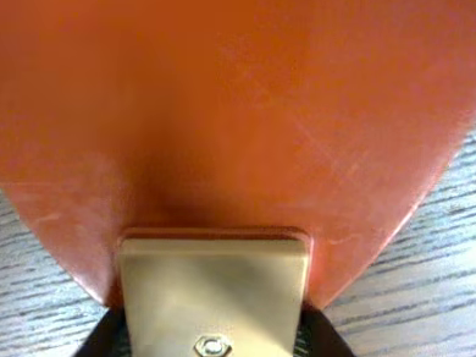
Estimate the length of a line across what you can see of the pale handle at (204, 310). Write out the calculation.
Real size ~ 3.0 cm
Edge pixels: (126, 310), (300, 310)
Size in the image = 300 - 126 = 174 px
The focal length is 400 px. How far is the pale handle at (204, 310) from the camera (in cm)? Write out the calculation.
Depth = focal length * real size / size in the image = 400 * 3.0 / 174 = 6.9 cm
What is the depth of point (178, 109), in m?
0.065
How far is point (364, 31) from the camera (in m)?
0.060
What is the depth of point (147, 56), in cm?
6.1
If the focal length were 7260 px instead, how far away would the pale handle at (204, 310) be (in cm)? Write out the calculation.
Depth = focal length * real size / size in the image = 7260 * 3.0 / 174 = 125.2 cm
